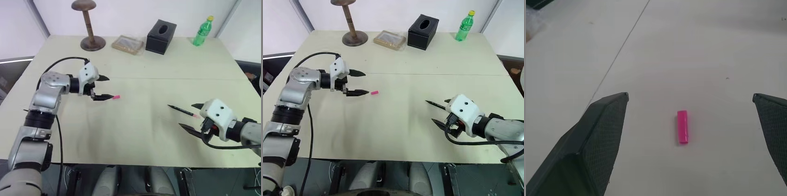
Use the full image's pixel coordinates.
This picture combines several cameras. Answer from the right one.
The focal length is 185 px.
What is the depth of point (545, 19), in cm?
36.6
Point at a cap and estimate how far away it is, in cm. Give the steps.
Pixel: (683, 126)
Opposite edges: (681, 110), (683, 144)
Size in the image = sqrt((683 - 681)**2 + (144 - 110)**2) = 34 px
Real size ~ 3.3 cm
Depth = focal length * real size / size in the image = 185 * 3.3 / 34 = 18.0 cm
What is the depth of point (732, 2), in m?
0.273
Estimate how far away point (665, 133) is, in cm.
18.9
